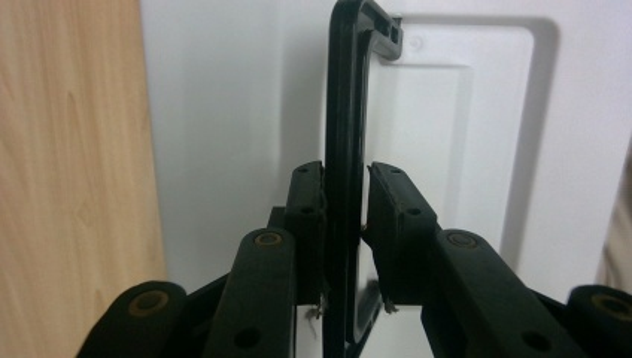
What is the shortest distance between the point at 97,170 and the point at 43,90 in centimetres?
7.4

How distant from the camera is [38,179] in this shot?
276mm

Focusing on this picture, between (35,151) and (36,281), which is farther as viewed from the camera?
(36,281)

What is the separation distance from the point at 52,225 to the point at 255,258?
314 millimetres

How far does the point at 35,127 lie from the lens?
10.43 inches

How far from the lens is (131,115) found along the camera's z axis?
261 mm

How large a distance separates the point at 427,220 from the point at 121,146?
271 millimetres

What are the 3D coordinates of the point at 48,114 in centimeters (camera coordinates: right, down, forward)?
(-21.9, -5.3, 26.2)

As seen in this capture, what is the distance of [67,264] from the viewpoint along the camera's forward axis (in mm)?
294

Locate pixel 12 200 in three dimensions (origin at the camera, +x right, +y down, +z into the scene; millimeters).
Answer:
(-265, 19, 280)

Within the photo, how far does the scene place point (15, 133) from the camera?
0.267 m

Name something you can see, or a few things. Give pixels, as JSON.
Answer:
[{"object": "lid", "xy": [462, 134]}, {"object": "handle", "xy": [345, 149]}]

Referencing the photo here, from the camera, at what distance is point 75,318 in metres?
0.307

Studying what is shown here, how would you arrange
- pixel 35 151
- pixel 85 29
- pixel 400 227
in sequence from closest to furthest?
pixel 400 227 → pixel 85 29 → pixel 35 151

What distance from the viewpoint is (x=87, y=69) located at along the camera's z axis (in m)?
0.254

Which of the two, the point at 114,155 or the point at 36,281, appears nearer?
the point at 114,155

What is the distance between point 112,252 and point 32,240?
0.239ft

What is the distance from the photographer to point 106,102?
25.9cm
